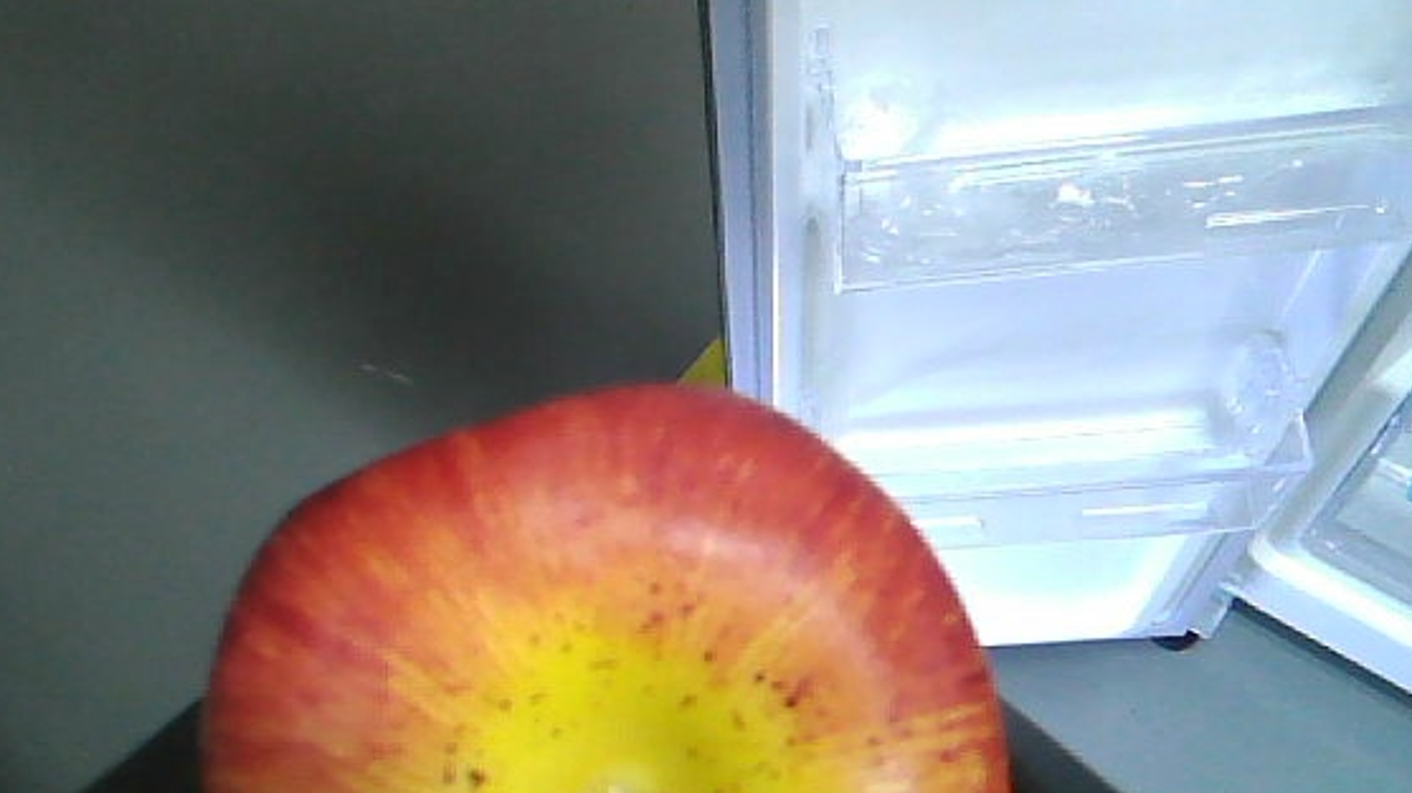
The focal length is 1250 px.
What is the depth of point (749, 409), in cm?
11.3
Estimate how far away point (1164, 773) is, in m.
1.09
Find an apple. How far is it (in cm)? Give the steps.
Position in the image: (604, 654)
Opposite edges: (204, 744), (1005, 744)
Size in pixels = 1005 - 204 = 801 px
True size: about 6.2 cm
Depth = focal length * true size / size in pixels = 1250 * 6.2 / 801 = 9.7 cm
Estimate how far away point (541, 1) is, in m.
1.75
